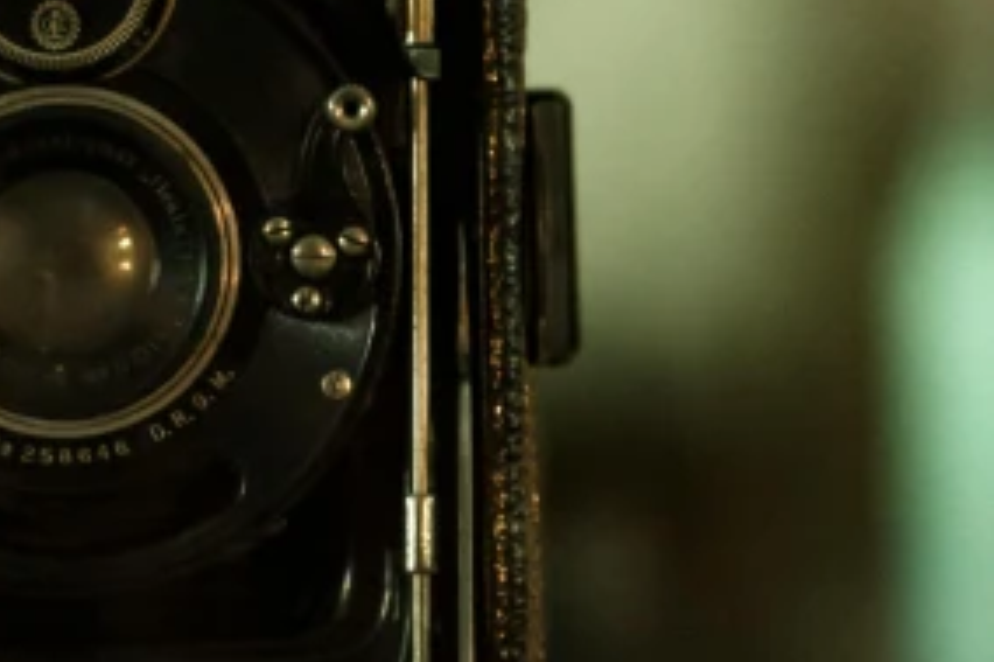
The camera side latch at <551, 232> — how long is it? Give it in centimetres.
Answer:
2.2
